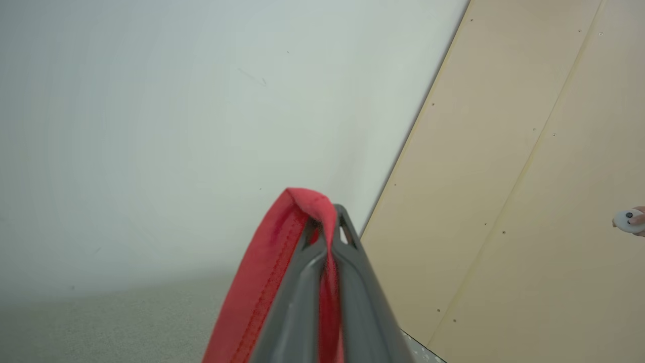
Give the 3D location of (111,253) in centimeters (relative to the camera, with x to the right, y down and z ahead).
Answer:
(-48.8, 16.7, 54.3)

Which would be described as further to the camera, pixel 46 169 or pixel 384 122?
pixel 384 122

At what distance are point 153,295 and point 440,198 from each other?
4.138 ft

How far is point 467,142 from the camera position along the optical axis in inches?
49.55

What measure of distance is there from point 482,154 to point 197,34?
50.14 inches

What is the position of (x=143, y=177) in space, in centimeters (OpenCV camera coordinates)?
(-40.6, -0.9, 55.2)

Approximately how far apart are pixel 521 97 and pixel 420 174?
58.3 cm

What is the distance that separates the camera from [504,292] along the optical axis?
42.71 inches

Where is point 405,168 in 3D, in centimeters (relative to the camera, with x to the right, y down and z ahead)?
(46.8, -7.3, 139.8)

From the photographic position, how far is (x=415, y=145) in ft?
4.55

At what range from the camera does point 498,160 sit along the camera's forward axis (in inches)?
46.34

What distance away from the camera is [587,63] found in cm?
104.5

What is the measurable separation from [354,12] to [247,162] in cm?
63.0

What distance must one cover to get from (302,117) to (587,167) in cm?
122.2

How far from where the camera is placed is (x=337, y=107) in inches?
37.69

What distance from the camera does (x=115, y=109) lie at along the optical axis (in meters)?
0.48

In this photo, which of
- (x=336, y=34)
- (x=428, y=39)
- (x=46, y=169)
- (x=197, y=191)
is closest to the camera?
(x=46, y=169)

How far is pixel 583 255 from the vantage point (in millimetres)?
965

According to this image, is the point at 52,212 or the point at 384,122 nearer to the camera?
the point at 52,212

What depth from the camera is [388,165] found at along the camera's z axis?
1437mm

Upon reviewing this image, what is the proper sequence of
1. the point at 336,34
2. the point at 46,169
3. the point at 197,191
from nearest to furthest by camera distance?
the point at 46,169 → the point at 197,191 → the point at 336,34

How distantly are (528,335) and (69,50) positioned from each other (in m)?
1.73

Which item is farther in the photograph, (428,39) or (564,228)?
(428,39)
